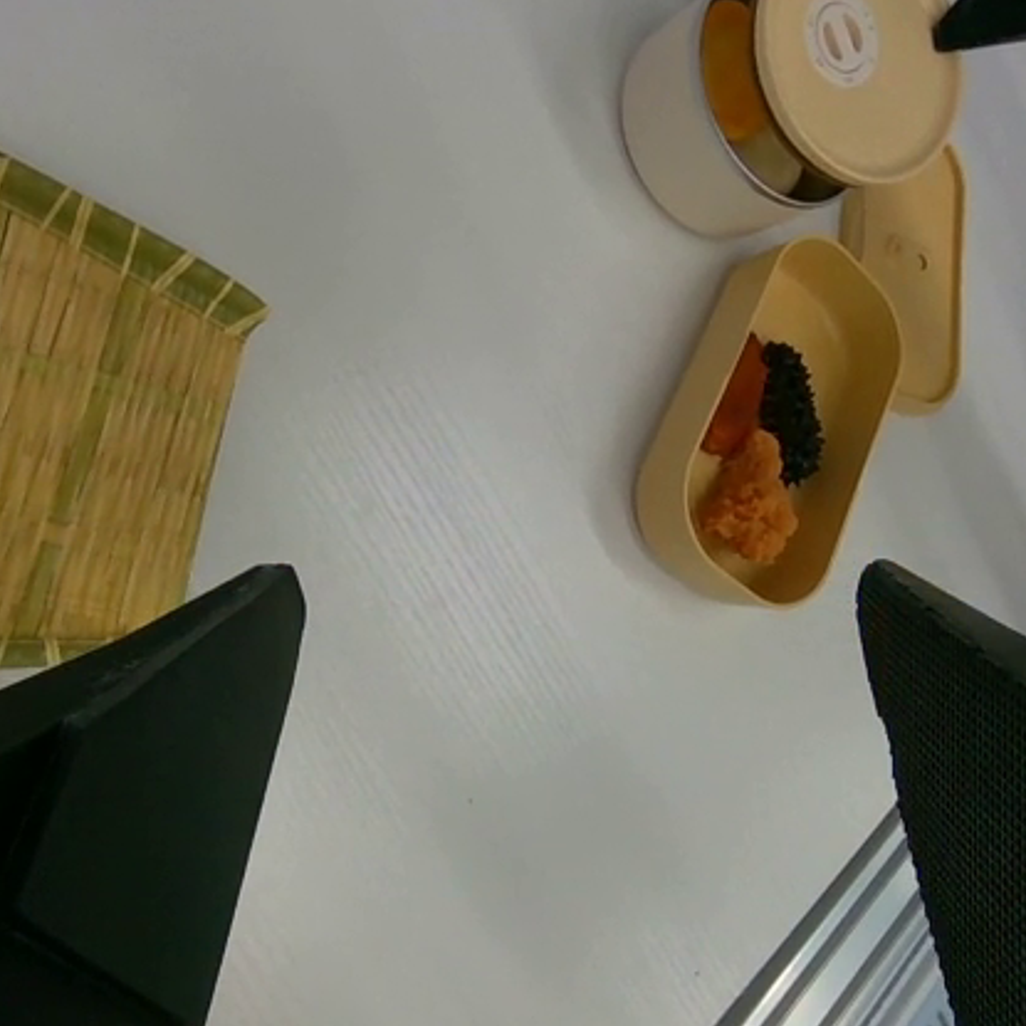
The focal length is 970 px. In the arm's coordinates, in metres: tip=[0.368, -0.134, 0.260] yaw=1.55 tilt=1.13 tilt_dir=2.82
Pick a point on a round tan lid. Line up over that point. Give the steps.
Round tan lid: at (856, 80)
Where the gripper would land: (225, 614)
Error right in the image ≈ 0.231 m
Error up in the image ≈ 0.232 m
Image right, in the arm's axes = (cos(yaw), sin(yaw)) = (cos(1.55), sin(1.55)) = (0.021, 1.000)
Image up, in the arm's axes = (-sin(yaw), cos(yaw)) = (-1.000, 0.021)
Move = error right × image right + error up × image up = 0.231 × (0.021, 1.000) + 0.232 × (-1.000, 0.021) = (-0.227, 0.236) m
Goal = tip + move = (0.368, -0.134) + (-0.227, 0.236) = (0.141, 0.102) m
Distance to move = √((-0.227)² + 0.236²) = 0.327 m
Already lined up (within 0.02 m)? 0.327 ≥ 0.02, so no
